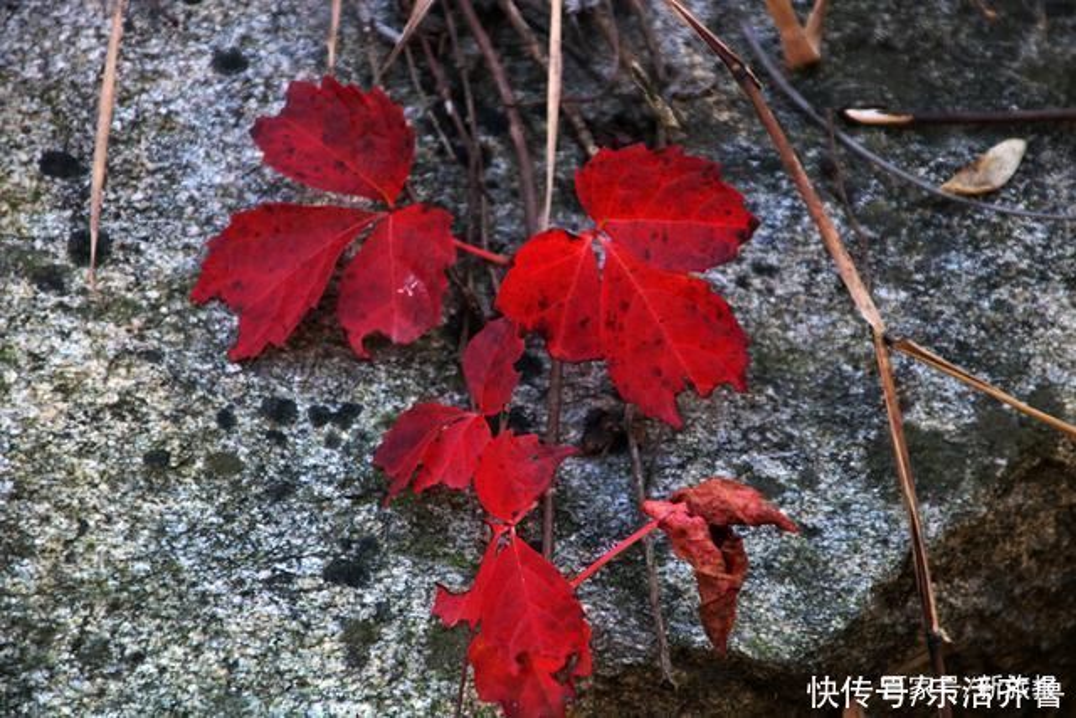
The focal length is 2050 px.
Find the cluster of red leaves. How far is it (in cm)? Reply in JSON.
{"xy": [320, 236], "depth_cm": 60.4}
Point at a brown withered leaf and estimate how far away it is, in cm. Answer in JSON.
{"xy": [715, 543], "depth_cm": 54.8}
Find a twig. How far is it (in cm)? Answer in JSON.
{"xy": [913, 515], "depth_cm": 53.1}
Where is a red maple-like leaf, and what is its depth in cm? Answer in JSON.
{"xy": [639, 278], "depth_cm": 58.0}
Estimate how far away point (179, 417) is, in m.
0.594
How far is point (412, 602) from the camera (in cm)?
56.6
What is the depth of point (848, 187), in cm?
66.9
